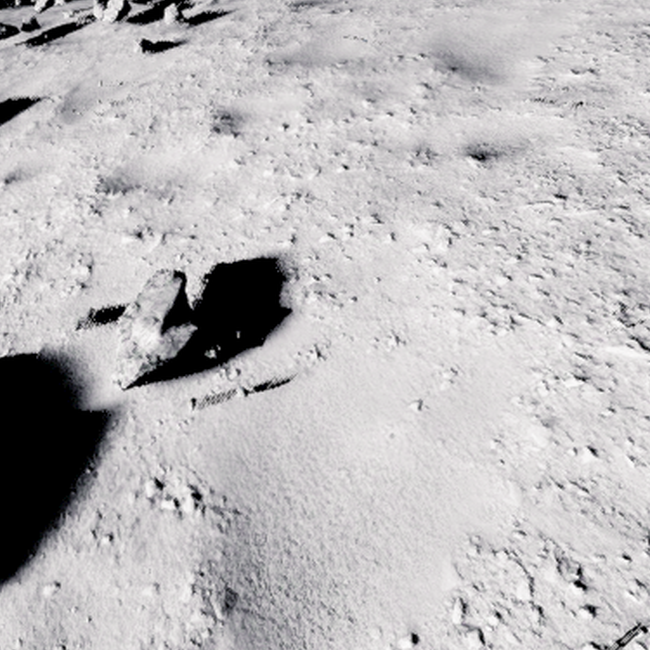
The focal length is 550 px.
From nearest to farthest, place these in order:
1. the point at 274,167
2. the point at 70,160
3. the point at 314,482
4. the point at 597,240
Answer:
the point at 314,482 → the point at 597,240 → the point at 274,167 → the point at 70,160

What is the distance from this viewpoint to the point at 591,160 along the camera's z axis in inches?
124

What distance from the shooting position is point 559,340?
2354 millimetres

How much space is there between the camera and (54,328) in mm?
3371

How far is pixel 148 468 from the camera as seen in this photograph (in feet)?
8.03

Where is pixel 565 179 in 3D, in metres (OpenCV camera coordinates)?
(1.37, -0.83, 3.10)

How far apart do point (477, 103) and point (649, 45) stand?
129 cm

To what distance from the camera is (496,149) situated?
3492mm

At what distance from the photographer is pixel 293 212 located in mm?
3561

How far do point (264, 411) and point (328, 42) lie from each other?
441cm

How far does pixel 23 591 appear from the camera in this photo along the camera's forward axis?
2.21m

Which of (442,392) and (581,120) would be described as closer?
(442,392)

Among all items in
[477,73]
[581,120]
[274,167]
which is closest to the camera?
[581,120]

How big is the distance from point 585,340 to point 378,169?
1898 millimetres

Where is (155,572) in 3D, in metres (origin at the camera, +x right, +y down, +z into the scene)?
(-0.63, 0.93, 2.10)

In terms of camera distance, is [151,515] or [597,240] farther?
[597,240]

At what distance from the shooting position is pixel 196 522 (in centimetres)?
220

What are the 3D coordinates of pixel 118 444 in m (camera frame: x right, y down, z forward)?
(-0.95, 0.55, 2.59)

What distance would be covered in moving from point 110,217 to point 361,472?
295 centimetres

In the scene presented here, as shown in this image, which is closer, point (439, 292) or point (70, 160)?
point (439, 292)

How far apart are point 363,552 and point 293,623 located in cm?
32

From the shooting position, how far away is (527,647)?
1629mm

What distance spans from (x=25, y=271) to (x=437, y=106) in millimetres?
3180
